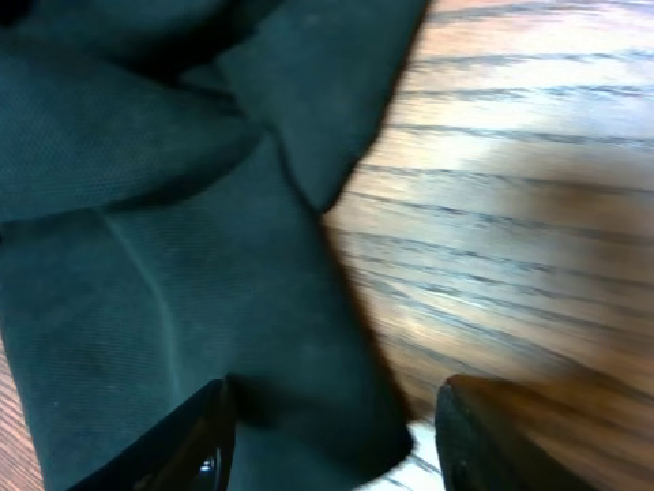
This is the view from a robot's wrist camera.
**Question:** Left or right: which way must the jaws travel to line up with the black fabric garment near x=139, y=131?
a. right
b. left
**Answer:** b

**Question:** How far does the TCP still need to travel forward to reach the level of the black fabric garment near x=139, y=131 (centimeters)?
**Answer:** 2.0 cm.

